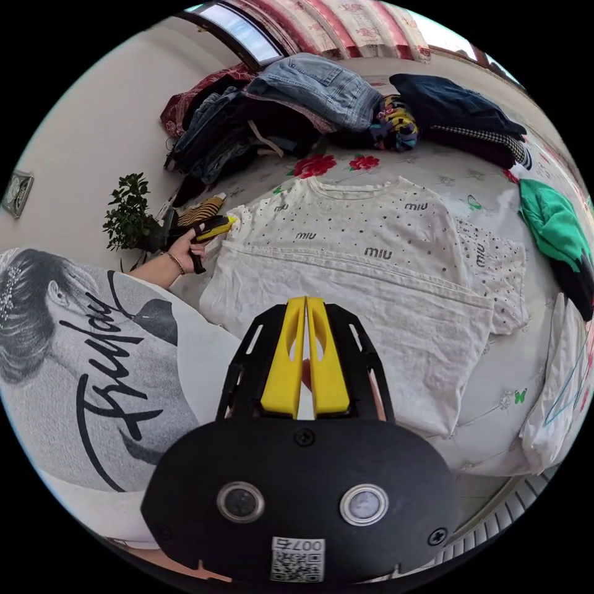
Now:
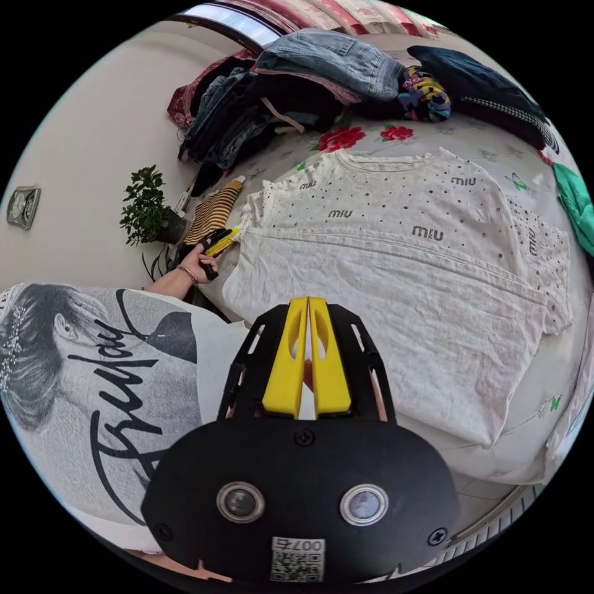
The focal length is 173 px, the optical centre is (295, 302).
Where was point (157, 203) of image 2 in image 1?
[140, 210]
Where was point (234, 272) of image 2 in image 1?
[210, 283]
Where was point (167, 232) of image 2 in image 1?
[147, 241]
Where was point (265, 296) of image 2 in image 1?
[238, 306]
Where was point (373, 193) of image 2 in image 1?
[335, 218]
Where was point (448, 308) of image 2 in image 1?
[393, 315]
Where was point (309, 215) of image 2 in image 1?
[280, 236]
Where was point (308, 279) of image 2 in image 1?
[275, 291]
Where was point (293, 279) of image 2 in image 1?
[263, 291]
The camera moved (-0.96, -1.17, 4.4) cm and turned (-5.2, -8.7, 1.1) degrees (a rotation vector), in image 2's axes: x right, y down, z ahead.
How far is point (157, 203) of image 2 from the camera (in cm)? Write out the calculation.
Same point in image 1: (140, 210)
Lens distortion: too large to triangulate
Depth ~ 62.1 cm
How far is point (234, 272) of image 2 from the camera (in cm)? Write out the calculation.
Same point in image 1: (210, 283)
Lens distortion: too large to triangulate
Depth ~ 39.4 cm
